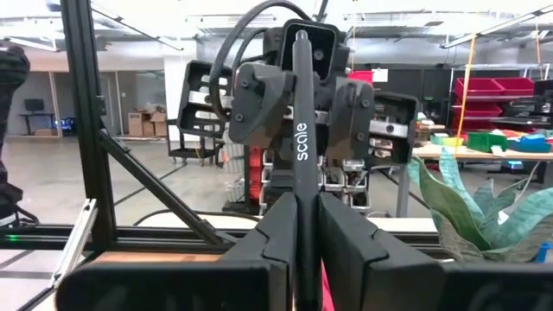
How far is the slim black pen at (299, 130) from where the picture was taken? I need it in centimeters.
12.2 cm
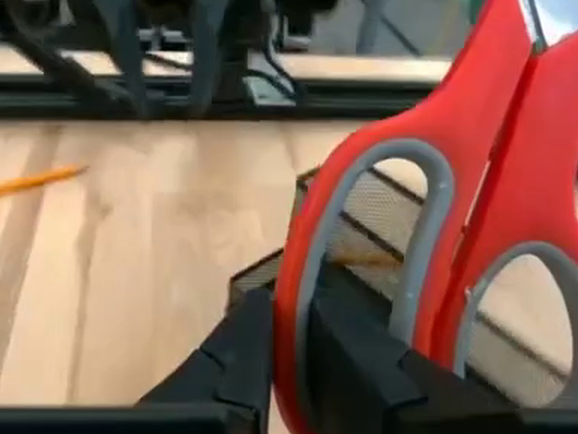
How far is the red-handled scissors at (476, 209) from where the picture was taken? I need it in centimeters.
10.7 cm
